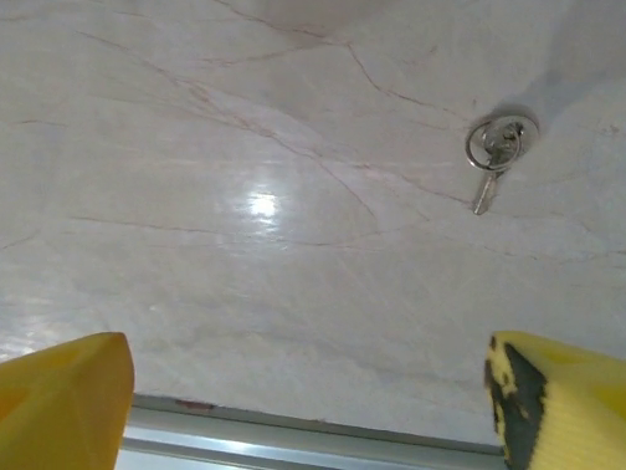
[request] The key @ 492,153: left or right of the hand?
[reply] right
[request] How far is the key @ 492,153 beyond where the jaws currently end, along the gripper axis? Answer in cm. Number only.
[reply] 6.5
